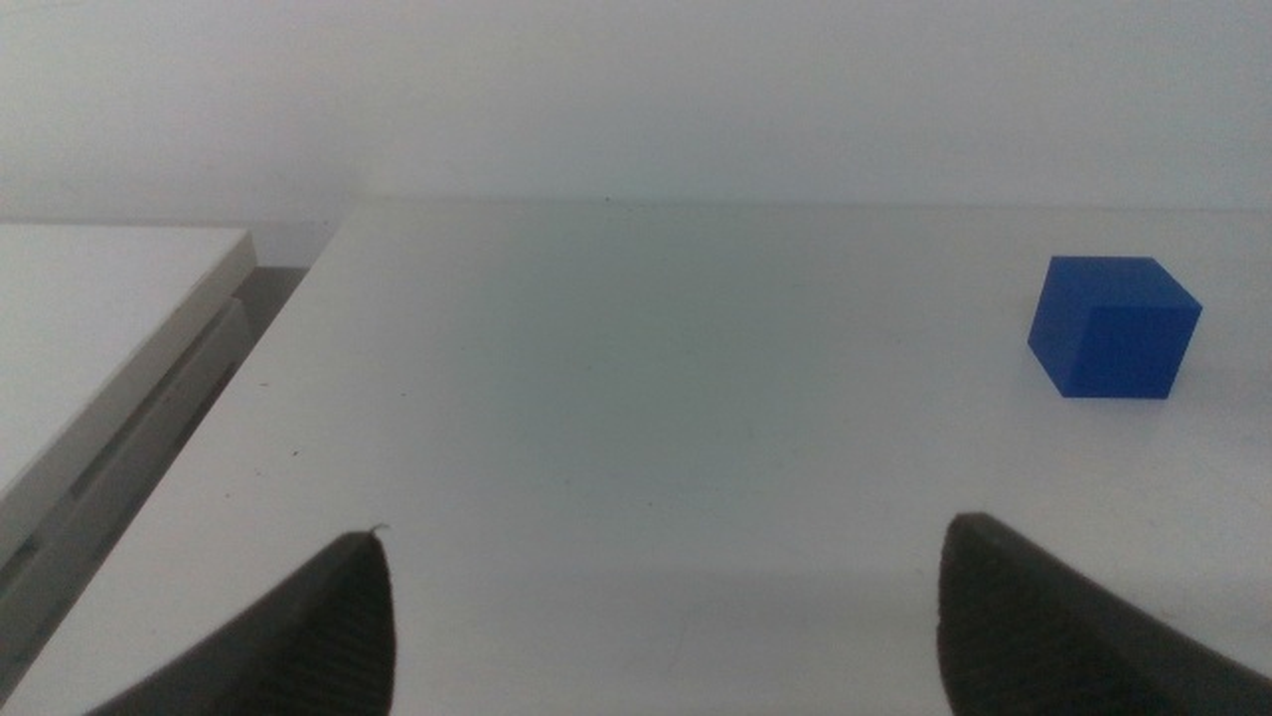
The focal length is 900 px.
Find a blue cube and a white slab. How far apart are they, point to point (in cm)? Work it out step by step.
Blue cube: pixel (1115, 319), depth ≈ 40.2 cm
White slab: pixel (664, 410), depth ≈ 41.5 cm
Offset across the image ≈ 20.4 cm
Depth offset = 41.5 - 40.2 = 1.3 cm
Total distance = sqrt(offset across the image^2 + depth offset^2) = sqrt(20.4^2 + 1.3^2) = 20.4 cm
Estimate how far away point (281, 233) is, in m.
0.630
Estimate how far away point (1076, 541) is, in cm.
34.7
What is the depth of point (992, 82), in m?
0.571
